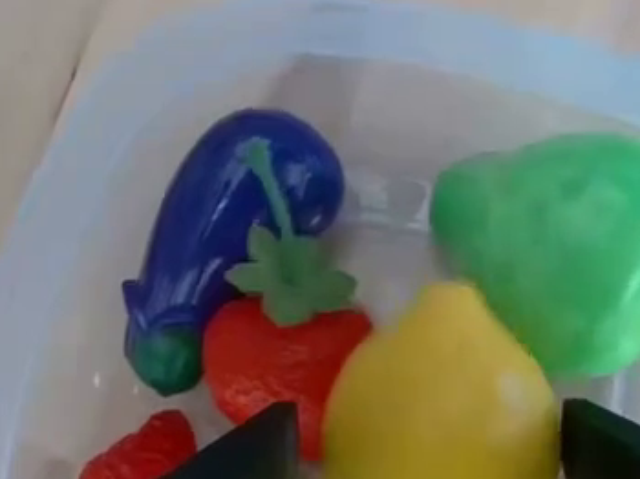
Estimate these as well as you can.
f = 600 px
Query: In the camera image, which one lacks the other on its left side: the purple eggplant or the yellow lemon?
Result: the purple eggplant
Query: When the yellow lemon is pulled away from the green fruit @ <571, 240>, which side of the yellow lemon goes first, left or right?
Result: left
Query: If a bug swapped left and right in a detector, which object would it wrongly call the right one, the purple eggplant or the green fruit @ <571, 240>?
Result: the purple eggplant
